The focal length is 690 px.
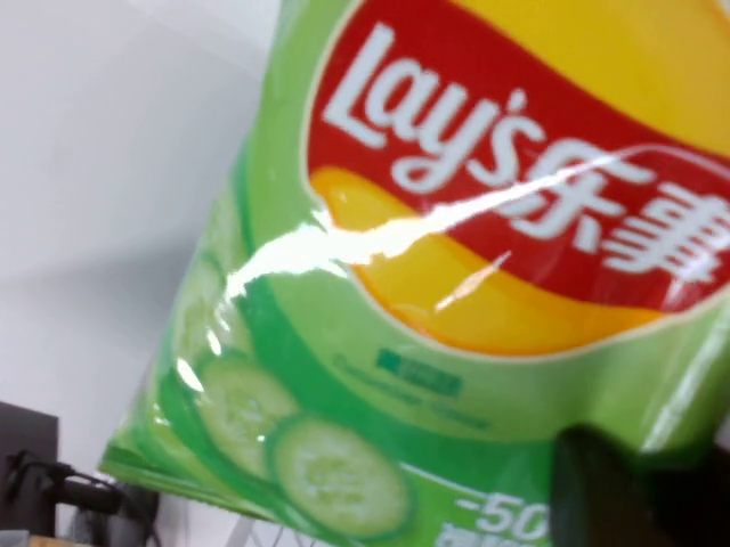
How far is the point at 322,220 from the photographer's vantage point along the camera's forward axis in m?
0.115

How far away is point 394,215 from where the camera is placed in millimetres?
114

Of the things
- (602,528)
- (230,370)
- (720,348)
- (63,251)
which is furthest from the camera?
(63,251)

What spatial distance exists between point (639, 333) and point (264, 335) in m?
0.065

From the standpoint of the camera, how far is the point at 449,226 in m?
0.113

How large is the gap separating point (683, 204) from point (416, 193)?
0.041 meters

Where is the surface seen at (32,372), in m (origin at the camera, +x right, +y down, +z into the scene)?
(-0.557, 0.141, 1.178)

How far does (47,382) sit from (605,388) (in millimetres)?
1235

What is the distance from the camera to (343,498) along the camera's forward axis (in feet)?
0.459

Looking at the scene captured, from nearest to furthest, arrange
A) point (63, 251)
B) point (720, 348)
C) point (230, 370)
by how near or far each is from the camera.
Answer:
point (720, 348) < point (230, 370) < point (63, 251)

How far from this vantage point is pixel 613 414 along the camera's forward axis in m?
0.120

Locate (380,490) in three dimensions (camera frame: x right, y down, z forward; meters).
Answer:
(0.003, 0.040, 0.136)

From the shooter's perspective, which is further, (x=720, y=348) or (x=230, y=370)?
(x=230, y=370)

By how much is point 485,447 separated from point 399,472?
17mm

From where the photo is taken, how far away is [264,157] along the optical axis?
11.4 cm

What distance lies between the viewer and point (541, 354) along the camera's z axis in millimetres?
119

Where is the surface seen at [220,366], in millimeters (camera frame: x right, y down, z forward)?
(-28, 15, 135)

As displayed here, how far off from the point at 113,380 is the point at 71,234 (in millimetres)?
304

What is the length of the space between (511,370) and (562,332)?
0.011 m

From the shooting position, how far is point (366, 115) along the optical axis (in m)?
0.108

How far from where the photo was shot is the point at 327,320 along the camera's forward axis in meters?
0.122

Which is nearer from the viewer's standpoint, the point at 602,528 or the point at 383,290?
the point at 602,528
